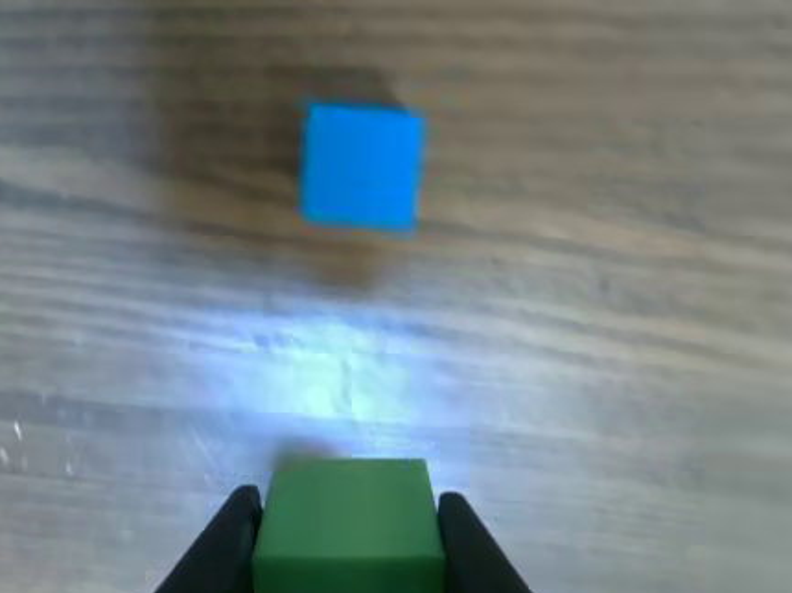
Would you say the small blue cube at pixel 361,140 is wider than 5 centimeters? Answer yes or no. no
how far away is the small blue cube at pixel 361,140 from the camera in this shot 13.5 centimeters
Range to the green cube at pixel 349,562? 7.7 centimeters
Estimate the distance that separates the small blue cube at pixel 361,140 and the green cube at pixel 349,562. 9.3 centimeters
